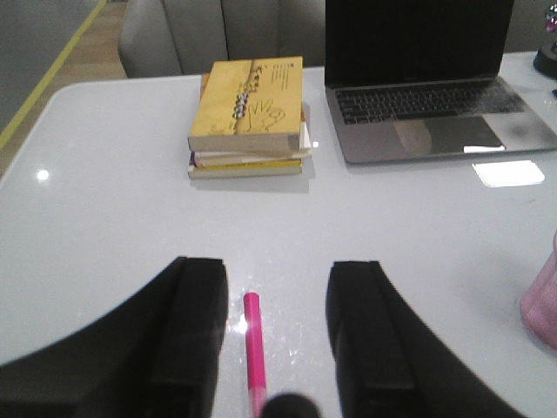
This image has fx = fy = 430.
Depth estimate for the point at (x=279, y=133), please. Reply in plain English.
The scene depth at the point at (x=279, y=133) is 53.7 centimeters.
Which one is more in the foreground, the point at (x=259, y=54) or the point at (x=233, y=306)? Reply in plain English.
From the camera's viewpoint, the closer of the point at (x=259, y=54) and the point at (x=233, y=306) is the point at (x=233, y=306).
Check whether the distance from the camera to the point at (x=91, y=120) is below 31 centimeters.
No.
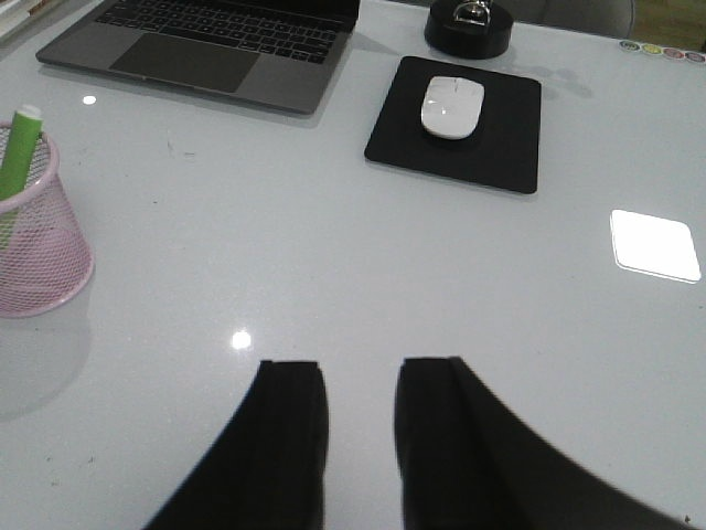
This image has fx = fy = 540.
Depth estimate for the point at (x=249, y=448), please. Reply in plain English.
The scene depth at the point at (x=249, y=448) is 8.2 centimeters.
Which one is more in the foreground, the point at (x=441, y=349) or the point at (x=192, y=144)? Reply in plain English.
From the camera's viewpoint, the closer of the point at (x=441, y=349) and the point at (x=192, y=144) is the point at (x=441, y=349).
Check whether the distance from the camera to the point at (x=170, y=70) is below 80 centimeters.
Yes.
